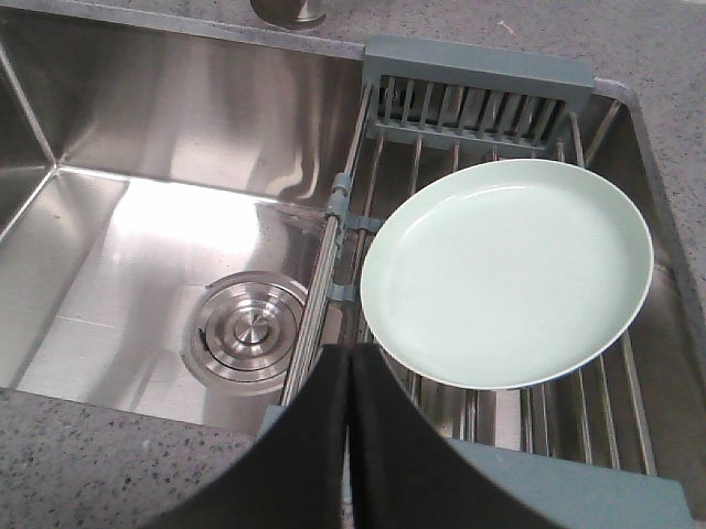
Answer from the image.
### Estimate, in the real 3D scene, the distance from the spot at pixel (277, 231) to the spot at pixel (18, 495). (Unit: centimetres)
40.1 centimetres

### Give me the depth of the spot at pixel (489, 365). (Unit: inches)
13.1 inches

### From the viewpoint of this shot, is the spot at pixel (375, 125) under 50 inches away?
yes

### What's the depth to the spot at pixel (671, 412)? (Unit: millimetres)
309 millimetres

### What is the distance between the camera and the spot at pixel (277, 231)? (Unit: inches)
24.0 inches

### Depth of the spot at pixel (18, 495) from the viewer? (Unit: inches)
9.1 inches

